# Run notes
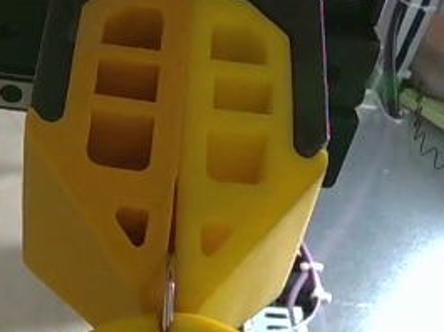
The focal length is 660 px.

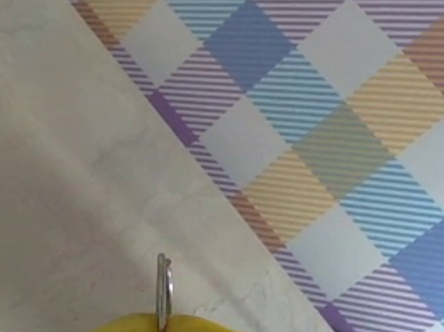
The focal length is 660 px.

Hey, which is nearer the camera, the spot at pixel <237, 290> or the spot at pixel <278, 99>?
the spot at pixel <237, 290>
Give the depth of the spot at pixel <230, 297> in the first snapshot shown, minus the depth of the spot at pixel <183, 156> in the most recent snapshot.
-67.1 centimetres
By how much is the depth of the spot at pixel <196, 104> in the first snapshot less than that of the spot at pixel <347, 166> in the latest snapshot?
70.8 centimetres
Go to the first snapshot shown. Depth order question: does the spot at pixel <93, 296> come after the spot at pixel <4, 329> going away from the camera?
no
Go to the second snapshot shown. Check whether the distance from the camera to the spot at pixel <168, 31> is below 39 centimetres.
no
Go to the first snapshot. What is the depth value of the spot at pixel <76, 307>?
10.7 centimetres
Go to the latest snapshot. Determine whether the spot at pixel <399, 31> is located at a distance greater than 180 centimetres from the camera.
no
